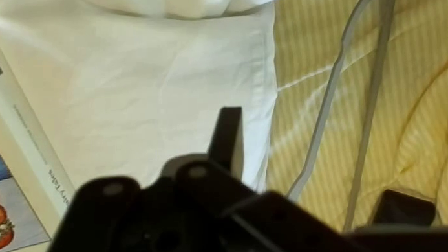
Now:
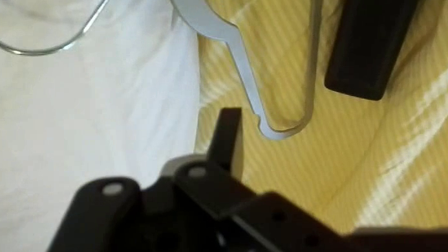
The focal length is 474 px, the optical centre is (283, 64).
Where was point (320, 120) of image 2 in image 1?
out of view
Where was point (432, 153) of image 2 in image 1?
out of view
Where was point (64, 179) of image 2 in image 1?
out of view
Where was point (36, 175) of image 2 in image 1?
out of view
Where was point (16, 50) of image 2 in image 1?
out of view
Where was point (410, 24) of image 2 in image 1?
out of view
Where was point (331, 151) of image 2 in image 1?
out of view
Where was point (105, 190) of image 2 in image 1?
on the gripper
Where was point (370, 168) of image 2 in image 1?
out of view
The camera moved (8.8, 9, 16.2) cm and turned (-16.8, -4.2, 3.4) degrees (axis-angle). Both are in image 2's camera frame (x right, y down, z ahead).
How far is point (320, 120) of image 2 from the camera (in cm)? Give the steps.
Same point in image 1: out of view, so can't triangulate
Depth ≈ 46.9 cm
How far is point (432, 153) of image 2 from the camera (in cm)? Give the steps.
Same point in image 1: out of view, so can't triangulate
Depth ≈ 46.0 cm
